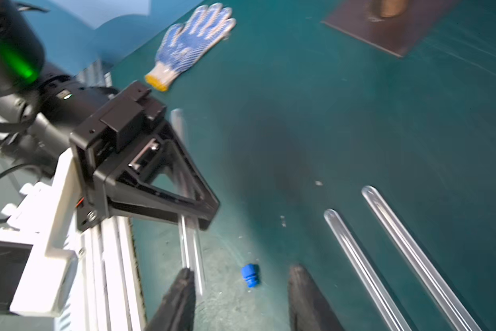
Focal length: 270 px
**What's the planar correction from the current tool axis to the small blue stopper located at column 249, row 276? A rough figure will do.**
right 15 mm, then down 185 mm

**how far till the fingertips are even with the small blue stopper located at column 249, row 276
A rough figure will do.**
about 143 mm

